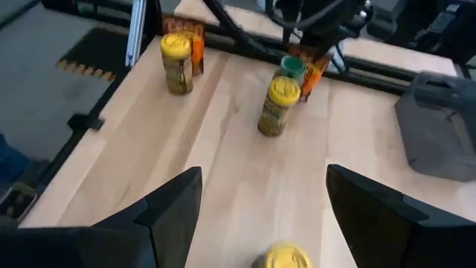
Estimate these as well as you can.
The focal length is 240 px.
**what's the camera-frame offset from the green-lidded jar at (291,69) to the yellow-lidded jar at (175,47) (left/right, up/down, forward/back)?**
left by 190 millimeters, then up by 37 millimeters, then forward by 2 millimeters

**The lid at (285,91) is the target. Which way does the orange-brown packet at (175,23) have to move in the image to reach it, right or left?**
right

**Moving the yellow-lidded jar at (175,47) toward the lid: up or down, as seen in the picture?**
down

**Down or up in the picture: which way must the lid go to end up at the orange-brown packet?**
up

